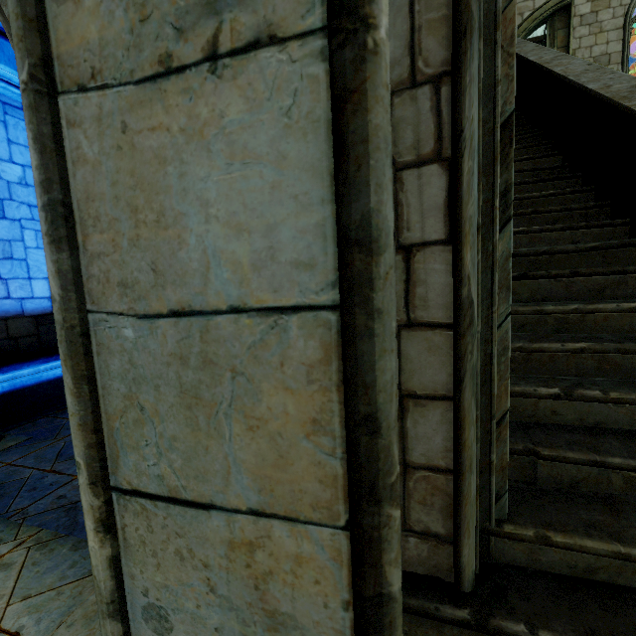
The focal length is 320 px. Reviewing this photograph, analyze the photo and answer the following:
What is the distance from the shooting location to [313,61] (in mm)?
592

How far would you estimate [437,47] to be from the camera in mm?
1203

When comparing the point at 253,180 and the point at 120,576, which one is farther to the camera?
the point at 120,576

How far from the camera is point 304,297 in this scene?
2.15 ft

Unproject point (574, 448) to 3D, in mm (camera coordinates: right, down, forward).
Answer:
(1377, 701, 1705)

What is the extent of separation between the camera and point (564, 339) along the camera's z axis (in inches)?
88.0

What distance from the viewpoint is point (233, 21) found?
626mm

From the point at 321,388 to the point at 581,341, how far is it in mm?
2345

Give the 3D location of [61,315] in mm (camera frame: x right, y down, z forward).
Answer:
(-661, -6, 818)

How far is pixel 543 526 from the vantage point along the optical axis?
148 cm

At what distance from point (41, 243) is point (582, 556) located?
8.24 m

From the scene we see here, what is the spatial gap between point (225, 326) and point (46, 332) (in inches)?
287

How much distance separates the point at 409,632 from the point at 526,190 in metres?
4.44

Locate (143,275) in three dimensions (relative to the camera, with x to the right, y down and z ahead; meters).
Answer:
(-0.42, -0.10, 0.77)

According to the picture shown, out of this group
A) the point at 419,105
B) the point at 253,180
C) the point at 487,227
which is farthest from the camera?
the point at 487,227

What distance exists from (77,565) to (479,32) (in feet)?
13.5

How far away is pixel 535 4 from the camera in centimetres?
1339

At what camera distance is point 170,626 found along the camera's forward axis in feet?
2.94

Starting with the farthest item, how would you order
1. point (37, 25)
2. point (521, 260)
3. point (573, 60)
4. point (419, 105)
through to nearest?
1. point (573, 60)
2. point (521, 260)
3. point (419, 105)
4. point (37, 25)

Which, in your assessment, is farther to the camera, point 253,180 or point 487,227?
point 487,227

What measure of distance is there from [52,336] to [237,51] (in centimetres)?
749

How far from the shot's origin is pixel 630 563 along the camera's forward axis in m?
1.36

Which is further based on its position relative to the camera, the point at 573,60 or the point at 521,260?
the point at 573,60
